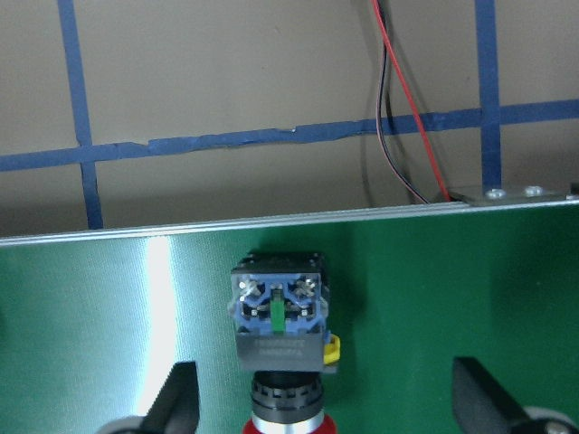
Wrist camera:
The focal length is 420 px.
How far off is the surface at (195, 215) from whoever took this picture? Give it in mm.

257 millimeters

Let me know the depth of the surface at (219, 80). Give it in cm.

24.4 centimeters

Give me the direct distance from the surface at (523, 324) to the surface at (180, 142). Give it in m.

0.201 meters

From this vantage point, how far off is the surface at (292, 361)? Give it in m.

0.158 meters

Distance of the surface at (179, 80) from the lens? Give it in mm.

248 millimeters

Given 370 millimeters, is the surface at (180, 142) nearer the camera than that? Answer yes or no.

yes

